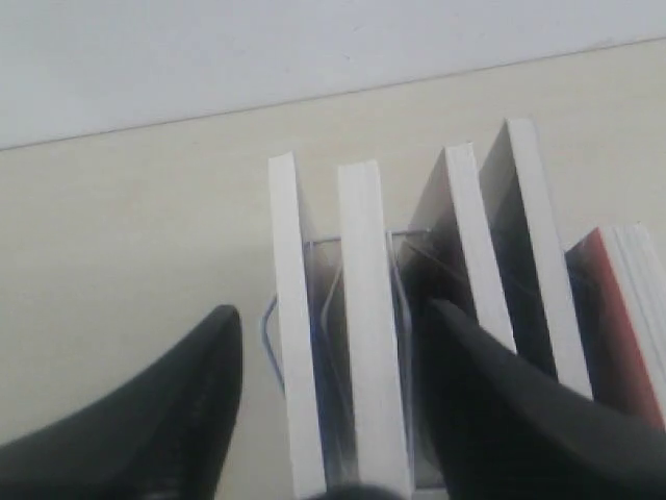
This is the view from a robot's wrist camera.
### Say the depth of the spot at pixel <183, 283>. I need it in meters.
0.435 meters.

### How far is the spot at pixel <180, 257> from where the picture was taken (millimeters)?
443 millimeters.

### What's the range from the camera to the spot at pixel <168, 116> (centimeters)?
48.1 centimeters.

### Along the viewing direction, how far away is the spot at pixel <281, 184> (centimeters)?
19.6 centimeters.

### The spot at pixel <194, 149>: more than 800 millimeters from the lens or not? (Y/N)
N.

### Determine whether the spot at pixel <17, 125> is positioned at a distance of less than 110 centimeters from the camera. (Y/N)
Y.

